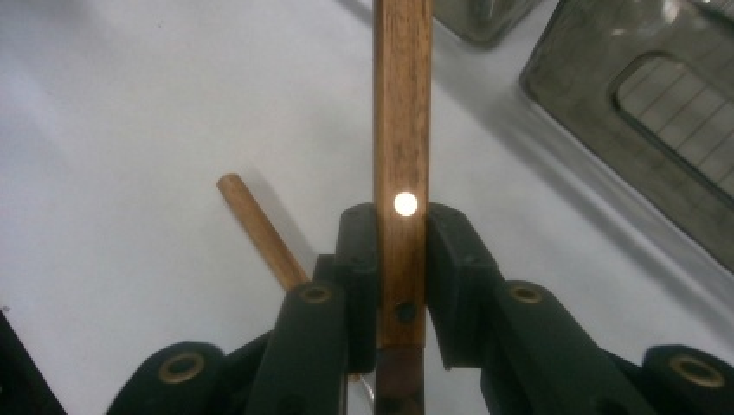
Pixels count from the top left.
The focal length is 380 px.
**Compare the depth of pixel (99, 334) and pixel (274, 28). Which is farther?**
pixel (274, 28)

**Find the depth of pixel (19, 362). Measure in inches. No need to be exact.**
6

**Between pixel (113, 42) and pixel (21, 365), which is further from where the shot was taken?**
pixel (113, 42)

